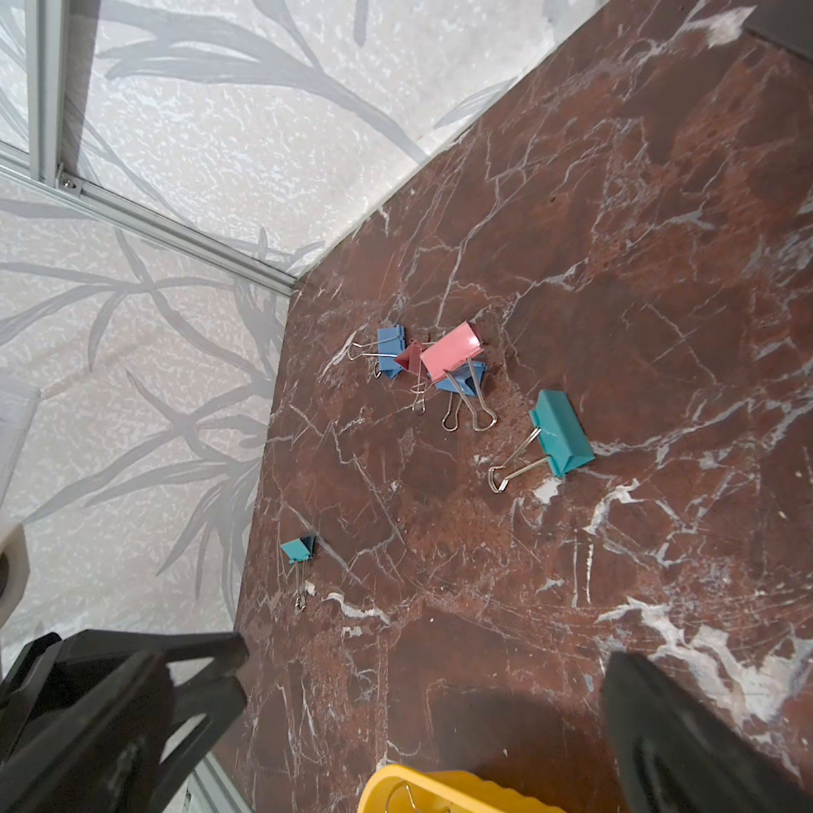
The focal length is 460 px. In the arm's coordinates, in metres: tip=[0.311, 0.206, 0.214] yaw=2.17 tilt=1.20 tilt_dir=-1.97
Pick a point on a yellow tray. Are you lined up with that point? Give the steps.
Yellow tray: at (383, 788)
Going straight down, the gripper lands at: (764, 657)
Error right in the picture ~ -0.203 m
Error up in the picture ~ -0.073 m
Picture right, in the arm's axes = (cos(yaw), sin(yaw)) = (cos(2.17), sin(2.17)) = (-0.564, 0.826)
Picture up, in the arm's axes = (-sin(yaw), cos(yaw)) = (-0.826, -0.564)
Move = error right * picture right + error up * picture up = -0.203 * (-0.564, 0.826) + (-0.073) * (-0.826, -0.564) = (0.175, -0.127) m
Goal = tip + move = (0.311, 0.206) + (0.175, -0.127) = (0.486, 0.079) m
Length of the move = sqrt(0.175**2 + (-0.127)**2) = 0.216 m
Lined up (within 0.02 m)? 0.216 >= 0.02, so no
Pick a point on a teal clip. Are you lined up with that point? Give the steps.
Teal clip: at (559, 433)
Going straight down, the gripper lands at: (764, 657)
Error right in the picture ~ -0.069 m
Error up in the picture ~ 0.119 m
Picture right, in the arm's axes = (cos(yaw), sin(yaw)) = (cos(2.17), sin(2.17)) = (-0.564, 0.826)
Picture up, in the arm's axes = (-sin(yaw), cos(yaw)) = (-0.826, -0.564)
Move = error right * picture right + error up * picture up = -0.069 * (-0.564, 0.826) + 0.119 * (-0.826, -0.564) = (-0.059, -0.124) m
Goal = tip + move = (0.311, 0.206) + (-0.059, -0.124) = (0.252, 0.082) m
Length of the move = sqrt((-0.059)**2 + (-0.124)**2) = 0.137 m
Lined up (within 0.02 m)? 0.137 >= 0.02, so no
